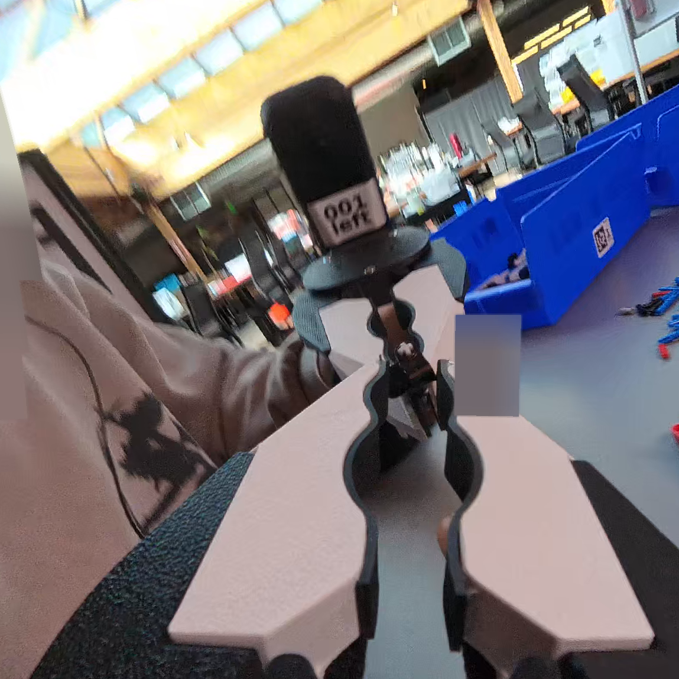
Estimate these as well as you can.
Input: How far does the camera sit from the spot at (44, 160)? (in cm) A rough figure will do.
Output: It's roughly 79 centimeters from the lens.
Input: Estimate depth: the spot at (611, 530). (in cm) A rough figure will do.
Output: Close to 7 centimeters.
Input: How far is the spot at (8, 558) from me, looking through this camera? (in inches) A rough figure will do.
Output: 9 inches, roughly.
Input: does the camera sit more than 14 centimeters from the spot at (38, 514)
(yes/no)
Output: yes
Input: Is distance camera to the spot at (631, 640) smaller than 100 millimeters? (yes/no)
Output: yes
